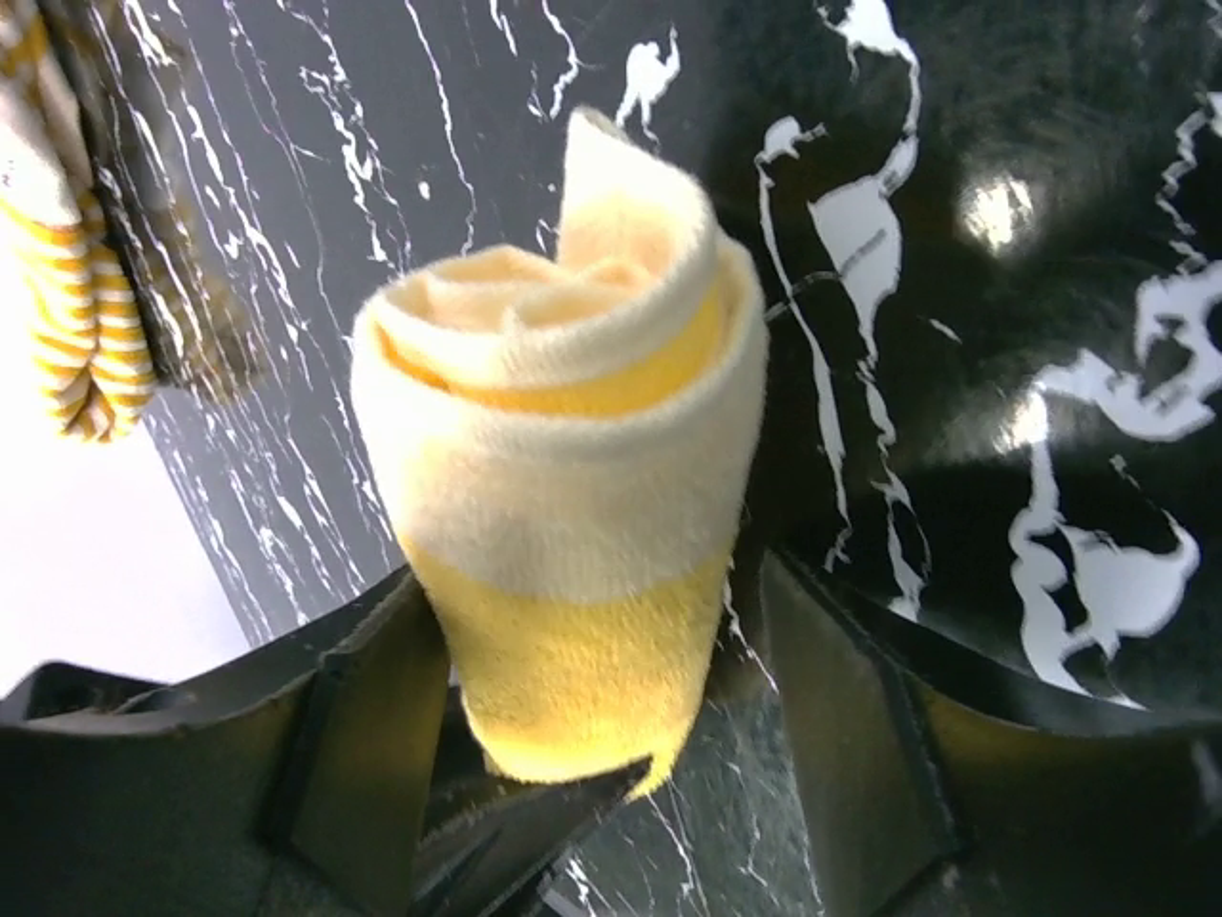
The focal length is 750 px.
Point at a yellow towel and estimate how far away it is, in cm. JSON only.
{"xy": [558, 411], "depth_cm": 9.7}
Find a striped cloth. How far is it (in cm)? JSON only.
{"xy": [86, 335], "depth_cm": 45.2}
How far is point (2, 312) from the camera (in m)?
0.455
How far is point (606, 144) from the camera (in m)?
0.116
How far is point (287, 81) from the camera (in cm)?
22.0
